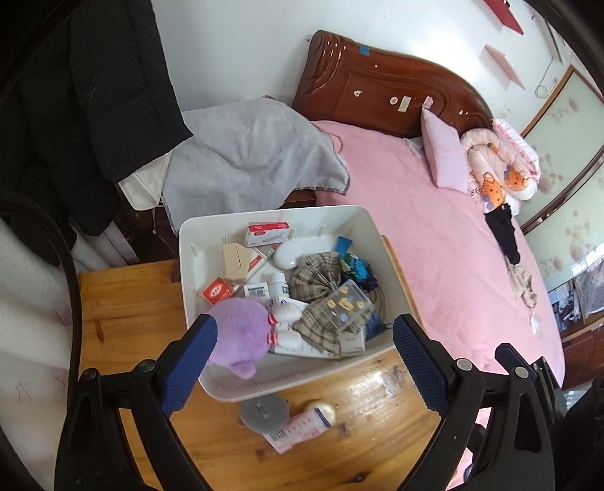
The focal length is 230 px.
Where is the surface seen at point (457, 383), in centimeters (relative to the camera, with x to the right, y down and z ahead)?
(5.5, 4.6, 5.7)

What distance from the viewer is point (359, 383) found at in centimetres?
31.6

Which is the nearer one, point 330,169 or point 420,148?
point 330,169

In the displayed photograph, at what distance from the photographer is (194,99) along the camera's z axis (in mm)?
619

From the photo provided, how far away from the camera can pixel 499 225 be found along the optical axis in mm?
878

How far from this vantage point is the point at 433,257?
25.90 inches

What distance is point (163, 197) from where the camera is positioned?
17.47 inches

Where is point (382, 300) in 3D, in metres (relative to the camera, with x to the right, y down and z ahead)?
(0.126, 0.075, 0.341)

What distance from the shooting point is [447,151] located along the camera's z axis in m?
0.824

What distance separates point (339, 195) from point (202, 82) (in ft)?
2.027

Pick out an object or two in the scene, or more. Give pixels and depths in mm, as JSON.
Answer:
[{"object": "purple plush", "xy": [238, 332], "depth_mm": 219}]

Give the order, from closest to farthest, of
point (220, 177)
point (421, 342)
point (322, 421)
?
point (421, 342) → point (322, 421) → point (220, 177)

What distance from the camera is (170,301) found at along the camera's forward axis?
11.73 inches

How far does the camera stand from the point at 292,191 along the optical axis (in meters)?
0.669

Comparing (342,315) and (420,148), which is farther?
(420,148)

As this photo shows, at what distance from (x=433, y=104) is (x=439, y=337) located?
95.7 cm

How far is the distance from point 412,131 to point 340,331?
1.030m

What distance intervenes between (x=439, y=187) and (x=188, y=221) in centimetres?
97.9
